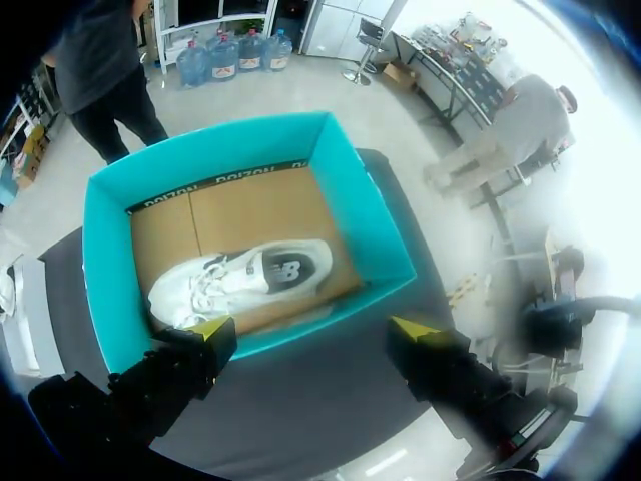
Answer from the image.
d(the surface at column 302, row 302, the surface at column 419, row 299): 26 centimeters
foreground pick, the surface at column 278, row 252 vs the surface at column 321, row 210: the surface at column 278, row 252
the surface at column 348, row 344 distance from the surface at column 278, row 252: 23 centimeters
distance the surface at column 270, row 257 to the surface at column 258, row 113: 165 centimeters
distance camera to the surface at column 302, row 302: 35 centimeters
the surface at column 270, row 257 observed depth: 25 centimeters
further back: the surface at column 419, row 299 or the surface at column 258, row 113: the surface at column 258, row 113
